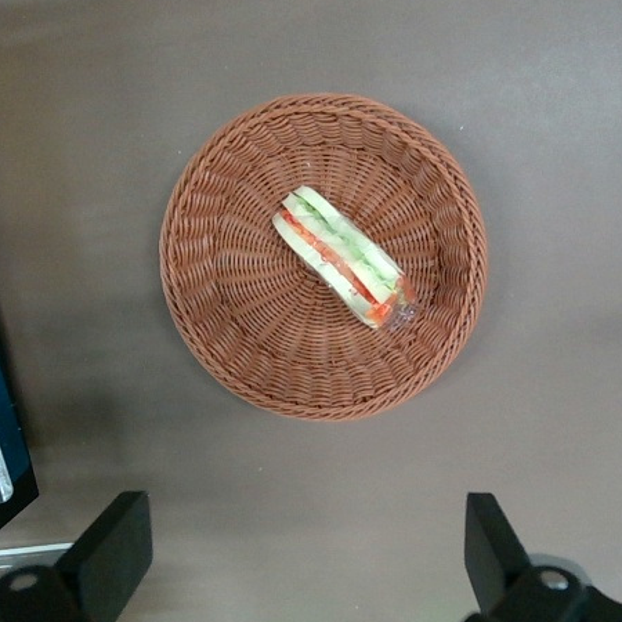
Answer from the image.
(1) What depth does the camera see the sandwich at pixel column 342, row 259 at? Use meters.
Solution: 0.435 meters from the camera.
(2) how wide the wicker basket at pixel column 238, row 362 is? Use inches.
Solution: It's about 11.5 inches across.
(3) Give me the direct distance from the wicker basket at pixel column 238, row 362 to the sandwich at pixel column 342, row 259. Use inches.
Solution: 6.4 inches
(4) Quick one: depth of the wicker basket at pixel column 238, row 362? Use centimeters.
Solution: Looks like 52.4 centimeters.
